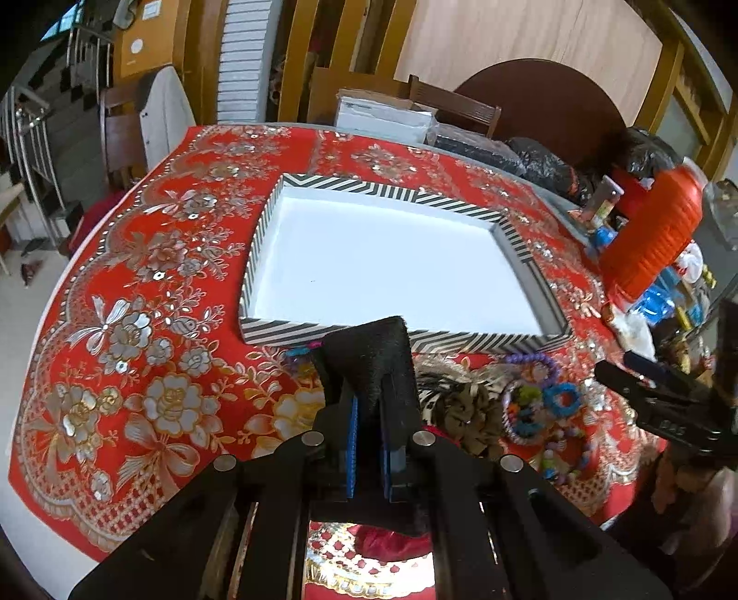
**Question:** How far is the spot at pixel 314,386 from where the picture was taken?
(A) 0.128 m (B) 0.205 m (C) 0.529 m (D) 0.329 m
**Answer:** (B) 0.205 m

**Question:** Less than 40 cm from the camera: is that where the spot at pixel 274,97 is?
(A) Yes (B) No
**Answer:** (B) No

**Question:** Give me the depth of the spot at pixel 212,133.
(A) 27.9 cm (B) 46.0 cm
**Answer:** (B) 46.0 cm

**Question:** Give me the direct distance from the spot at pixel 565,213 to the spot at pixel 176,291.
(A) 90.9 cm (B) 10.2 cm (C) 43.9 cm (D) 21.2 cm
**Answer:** (A) 90.9 cm

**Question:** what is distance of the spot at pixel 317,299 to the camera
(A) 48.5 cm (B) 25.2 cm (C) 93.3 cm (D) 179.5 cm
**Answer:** (B) 25.2 cm

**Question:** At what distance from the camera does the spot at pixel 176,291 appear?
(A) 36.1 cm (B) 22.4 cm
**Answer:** (B) 22.4 cm

